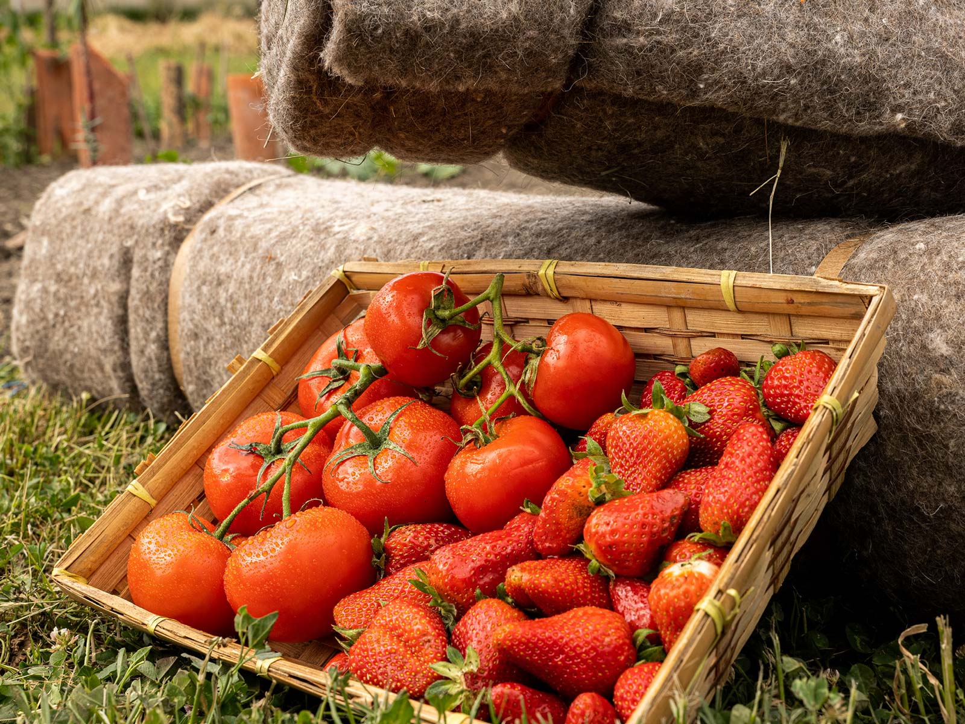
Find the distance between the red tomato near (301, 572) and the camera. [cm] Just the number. 66.8
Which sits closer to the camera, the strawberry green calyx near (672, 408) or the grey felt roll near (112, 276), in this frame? strawberry green calyx
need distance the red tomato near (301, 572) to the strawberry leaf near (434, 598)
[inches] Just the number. 2.8
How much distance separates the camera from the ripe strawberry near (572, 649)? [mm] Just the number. 581
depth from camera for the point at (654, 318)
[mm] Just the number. 731
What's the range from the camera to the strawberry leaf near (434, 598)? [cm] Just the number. 63.8
